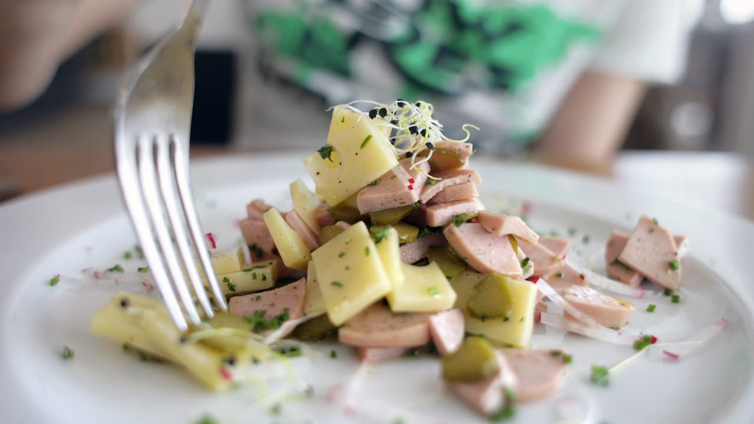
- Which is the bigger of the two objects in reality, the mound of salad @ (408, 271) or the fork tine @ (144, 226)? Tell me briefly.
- bigger is the mound of salad
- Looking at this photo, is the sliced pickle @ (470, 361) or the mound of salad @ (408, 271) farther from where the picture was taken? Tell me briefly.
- The mound of salad is farther.
